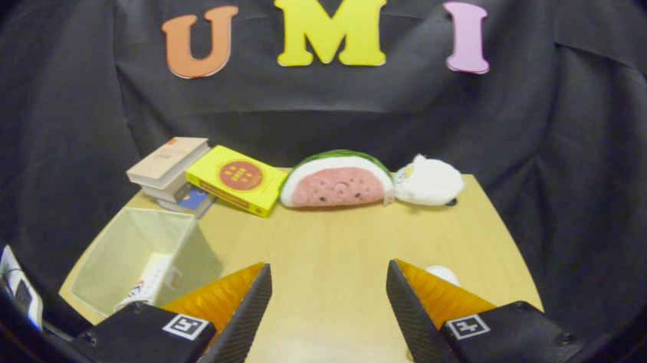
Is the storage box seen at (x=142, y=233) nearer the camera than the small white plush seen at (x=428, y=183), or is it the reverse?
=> The storage box.
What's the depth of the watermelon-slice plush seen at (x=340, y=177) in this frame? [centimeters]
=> Around 60.6 cm.
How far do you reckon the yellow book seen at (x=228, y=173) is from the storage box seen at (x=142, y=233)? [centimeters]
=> Around 30.5 cm.
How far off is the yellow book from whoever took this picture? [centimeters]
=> Around 63.8 cm.
